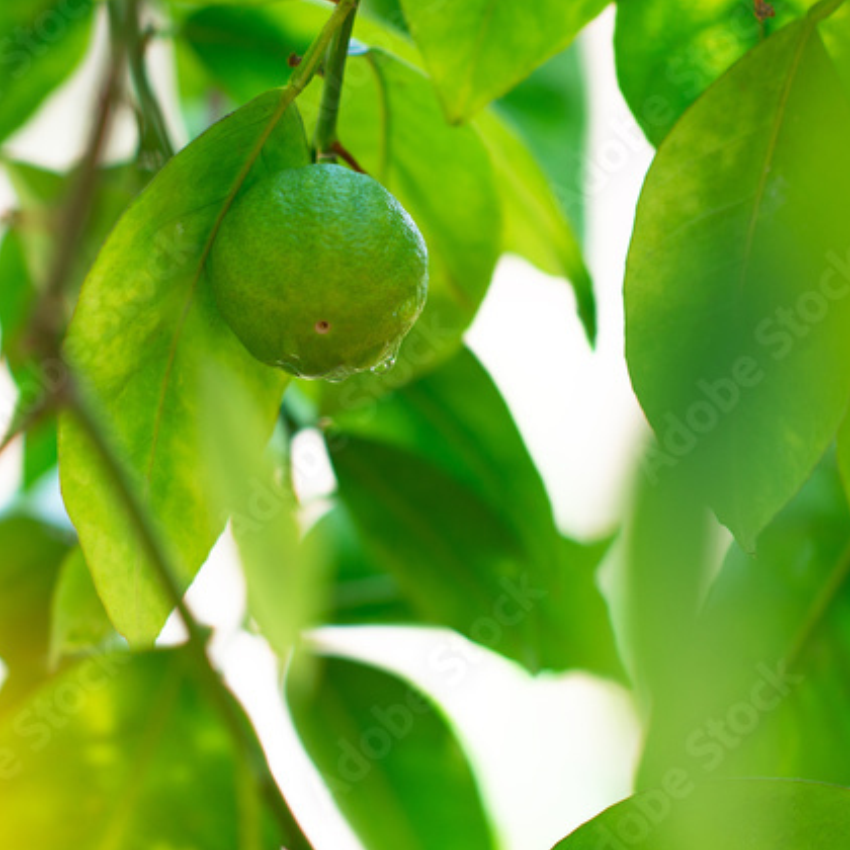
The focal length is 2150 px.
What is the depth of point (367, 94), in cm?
40.8
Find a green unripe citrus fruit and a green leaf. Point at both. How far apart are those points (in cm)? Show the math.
Green unripe citrus fruit: pixel (318, 272), depth ≈ 32.6 cm
Green leaf: pixel (158, 361), depth ≈ 33.7 cm
Offset across the image ≈ 2.9 cm
Depth offset = 33.7 - 32.6 = 1.1 cm
Straight-line distance = √(offset across the image² + depth offset²) = √(2.9² + 1.1²) = 3.1 cm
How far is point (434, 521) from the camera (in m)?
0.467
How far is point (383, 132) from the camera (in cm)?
41.0
